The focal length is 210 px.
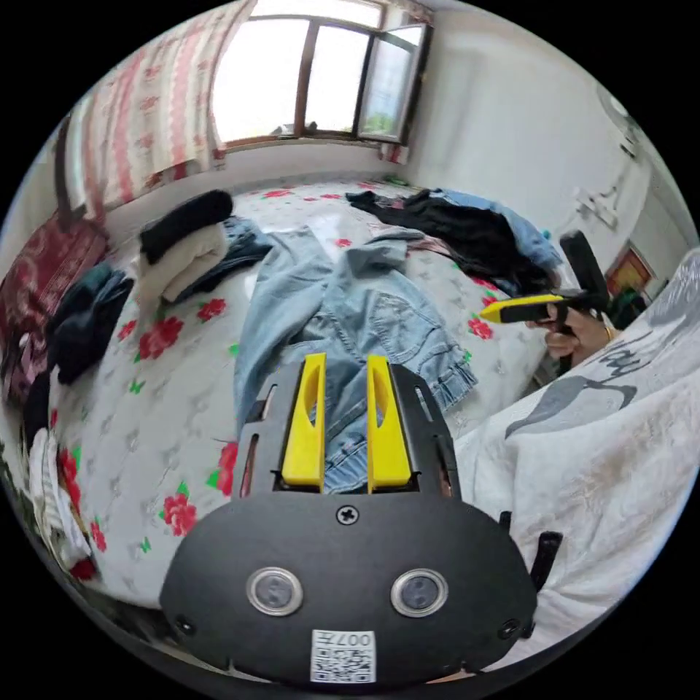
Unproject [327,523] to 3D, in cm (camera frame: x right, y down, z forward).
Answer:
(-0.7, 4.4, 4.3)

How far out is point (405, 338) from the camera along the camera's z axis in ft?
1.30

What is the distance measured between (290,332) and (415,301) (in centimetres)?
29.5

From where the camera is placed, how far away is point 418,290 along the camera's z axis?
0.48m

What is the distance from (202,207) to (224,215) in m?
0.06

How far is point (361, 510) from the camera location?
47 mm

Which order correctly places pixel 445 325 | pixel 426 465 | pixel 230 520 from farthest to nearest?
1. pixel 445 325
2. pixel 426 465
3. pixel 230 520

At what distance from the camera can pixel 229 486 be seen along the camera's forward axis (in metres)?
0.22

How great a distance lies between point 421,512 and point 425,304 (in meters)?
0.47

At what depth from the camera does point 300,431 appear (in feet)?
0.24

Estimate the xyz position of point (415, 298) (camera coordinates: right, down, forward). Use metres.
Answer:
(0.151, -0.138, 0.471)

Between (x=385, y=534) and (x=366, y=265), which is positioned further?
(x=366, y=265)

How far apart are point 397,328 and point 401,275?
0.19 metres

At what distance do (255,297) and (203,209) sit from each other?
22.7 centimetres

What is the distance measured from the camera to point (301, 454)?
67mm

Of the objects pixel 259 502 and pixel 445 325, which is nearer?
pixel 259 502

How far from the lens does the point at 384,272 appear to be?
1.763ft

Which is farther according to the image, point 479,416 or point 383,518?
point 479,416

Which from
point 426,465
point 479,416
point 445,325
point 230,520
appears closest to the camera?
point 230,520

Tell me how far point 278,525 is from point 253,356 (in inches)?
13.38

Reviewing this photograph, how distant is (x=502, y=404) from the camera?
338 mm

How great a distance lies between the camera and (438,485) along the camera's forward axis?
5.8cm

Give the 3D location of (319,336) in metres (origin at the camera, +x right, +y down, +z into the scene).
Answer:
(-0.063, -0.037, 0.380)
